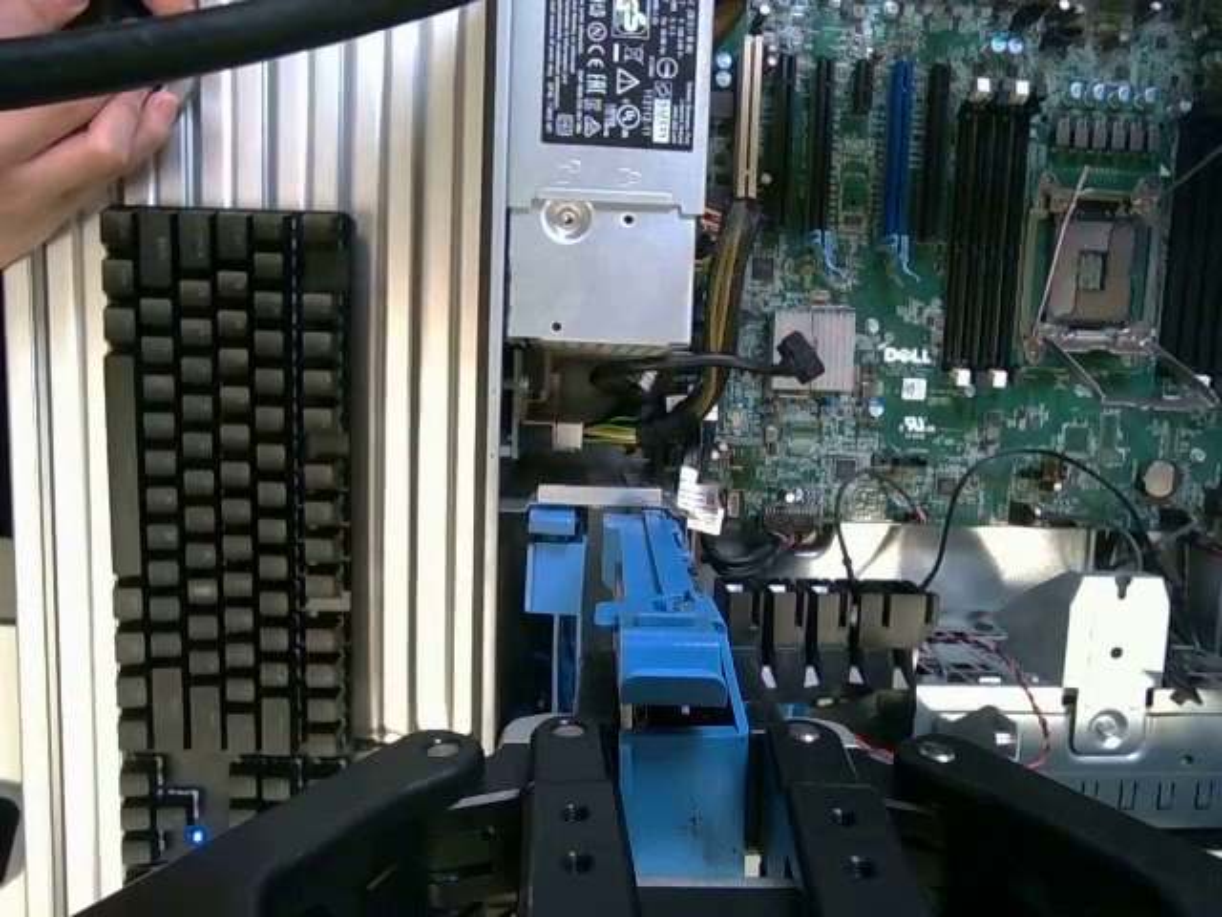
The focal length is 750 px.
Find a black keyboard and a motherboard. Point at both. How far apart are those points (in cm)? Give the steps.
Black keyboard: pixel (231, 304), depth ≈ 38.0 cm
Motherboard: pixel (990, 176), depth ≈ 40.1 cm
Difference in the image plane ≈ 40.4 cm
Depth difference = 40.1 - 38.0 = 2.1 cm
Total distance = sqrt(difference in the image plane^2 + depth difference^2) = sqrt(40.4^2 + 2.1^2) = 40.5 cm
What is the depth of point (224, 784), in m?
0.408
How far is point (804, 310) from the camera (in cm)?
40.5
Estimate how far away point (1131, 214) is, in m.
0.408
